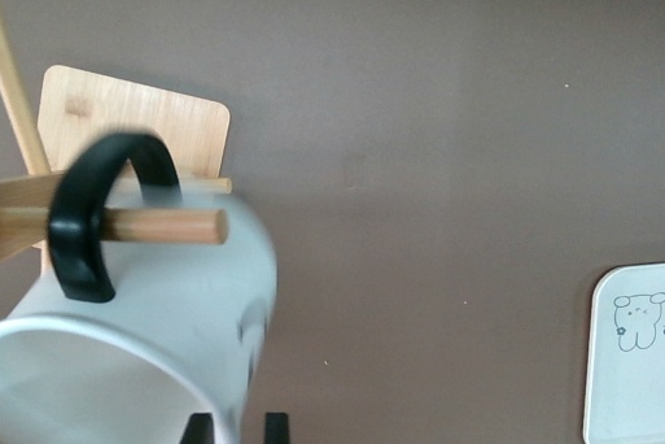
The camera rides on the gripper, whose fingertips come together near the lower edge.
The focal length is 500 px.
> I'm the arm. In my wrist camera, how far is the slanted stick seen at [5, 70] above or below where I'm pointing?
Up by 0.134 m
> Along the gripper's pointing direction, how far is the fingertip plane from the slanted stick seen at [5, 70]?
0.058 m
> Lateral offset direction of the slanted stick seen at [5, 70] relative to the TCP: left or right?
Left
